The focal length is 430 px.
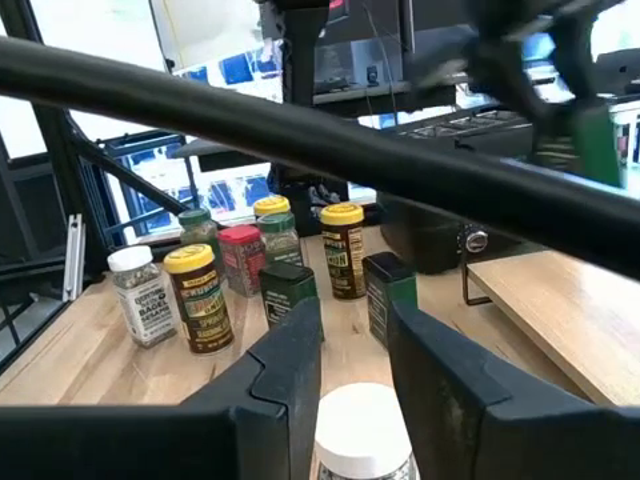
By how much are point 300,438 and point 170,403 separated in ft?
1.177

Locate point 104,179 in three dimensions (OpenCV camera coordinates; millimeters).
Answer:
(-369, -104, 732)

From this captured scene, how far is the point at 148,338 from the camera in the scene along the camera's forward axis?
1.561ft

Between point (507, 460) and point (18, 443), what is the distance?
0.052 m

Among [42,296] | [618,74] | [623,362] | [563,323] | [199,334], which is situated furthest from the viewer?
[618,74]

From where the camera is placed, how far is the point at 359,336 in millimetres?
439

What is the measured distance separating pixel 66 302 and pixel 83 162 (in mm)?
227

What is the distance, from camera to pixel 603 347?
299 mm

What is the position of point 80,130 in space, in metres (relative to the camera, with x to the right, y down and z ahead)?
(-0.388, -0.178, 0.691)

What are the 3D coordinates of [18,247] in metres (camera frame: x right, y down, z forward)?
(-1.815, 0.044, 2.548)

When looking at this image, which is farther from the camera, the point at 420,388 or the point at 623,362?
the point at 623,362

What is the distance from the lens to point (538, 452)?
4.6 cm

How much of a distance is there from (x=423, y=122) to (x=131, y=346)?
21.10 inches

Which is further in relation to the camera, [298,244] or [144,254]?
[298,244]

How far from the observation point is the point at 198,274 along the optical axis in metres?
0.421

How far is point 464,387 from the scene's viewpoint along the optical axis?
6.3 cm

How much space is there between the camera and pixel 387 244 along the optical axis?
0.670 metres

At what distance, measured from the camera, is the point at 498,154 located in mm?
500

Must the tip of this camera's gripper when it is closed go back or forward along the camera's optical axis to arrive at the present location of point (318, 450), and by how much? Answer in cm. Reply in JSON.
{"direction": "forward", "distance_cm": 7.0}

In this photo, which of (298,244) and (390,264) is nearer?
(390,264)

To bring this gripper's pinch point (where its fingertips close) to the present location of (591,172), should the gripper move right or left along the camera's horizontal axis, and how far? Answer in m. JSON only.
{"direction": "right", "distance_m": 0.185}

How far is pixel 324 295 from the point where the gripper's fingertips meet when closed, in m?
0.431

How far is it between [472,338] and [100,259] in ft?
2.024

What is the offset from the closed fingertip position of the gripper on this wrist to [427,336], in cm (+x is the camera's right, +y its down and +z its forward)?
(1.1, -0.1, -2.8)

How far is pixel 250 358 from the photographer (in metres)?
0.072

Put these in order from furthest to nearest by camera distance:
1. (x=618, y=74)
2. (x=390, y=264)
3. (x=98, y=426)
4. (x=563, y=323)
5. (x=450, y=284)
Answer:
(x=618, y=74) > (x=450, y=284) > (x=390, y=264) > (x=563, y=323) > (x=98, y=426)

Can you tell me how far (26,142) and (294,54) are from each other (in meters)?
2.273
